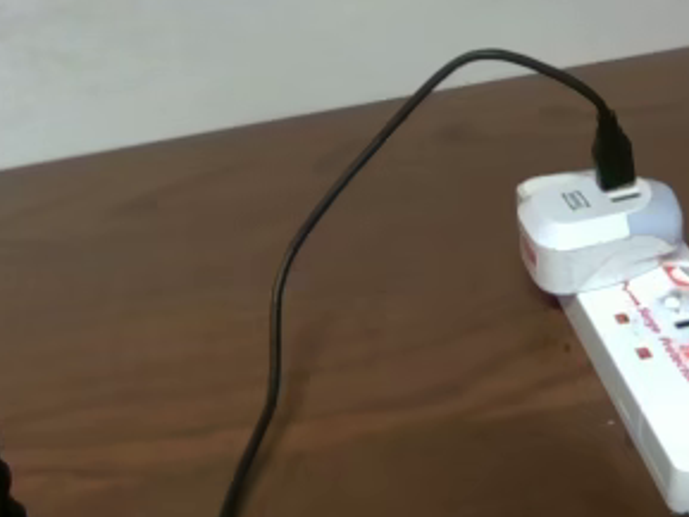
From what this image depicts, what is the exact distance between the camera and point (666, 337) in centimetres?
30.2

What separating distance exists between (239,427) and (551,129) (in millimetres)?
307

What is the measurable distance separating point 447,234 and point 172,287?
15.9cm

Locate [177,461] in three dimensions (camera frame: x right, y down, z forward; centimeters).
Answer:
(-7.0, 8.6, 33.5)

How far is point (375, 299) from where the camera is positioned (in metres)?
0.404

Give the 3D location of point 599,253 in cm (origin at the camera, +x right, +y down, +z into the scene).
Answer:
(10.9, -0.2, 32.6)

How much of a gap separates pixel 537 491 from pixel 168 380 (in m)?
0.185

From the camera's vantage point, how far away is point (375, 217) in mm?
470

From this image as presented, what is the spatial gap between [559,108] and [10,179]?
0.423 m

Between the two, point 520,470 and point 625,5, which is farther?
point 625,5

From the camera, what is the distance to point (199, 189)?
21.44 inches

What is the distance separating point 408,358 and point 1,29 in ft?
1.341

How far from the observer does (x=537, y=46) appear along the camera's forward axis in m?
0.599

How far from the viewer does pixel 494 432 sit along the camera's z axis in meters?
0.316

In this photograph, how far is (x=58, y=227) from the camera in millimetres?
534

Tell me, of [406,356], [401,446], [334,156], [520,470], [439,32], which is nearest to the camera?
[520,470]

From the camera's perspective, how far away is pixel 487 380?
34.0 centimetres

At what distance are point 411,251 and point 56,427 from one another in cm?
20.1

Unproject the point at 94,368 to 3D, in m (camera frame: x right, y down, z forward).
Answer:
(-0.126, 0.055, 0.400)

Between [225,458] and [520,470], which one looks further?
[225,458]

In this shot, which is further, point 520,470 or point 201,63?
point 201,63

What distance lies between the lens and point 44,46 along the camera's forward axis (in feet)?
1.890

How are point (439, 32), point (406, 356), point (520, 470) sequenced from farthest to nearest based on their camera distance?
1. point (439, 32)
2. point (406, 356)
3. point (520, 470)
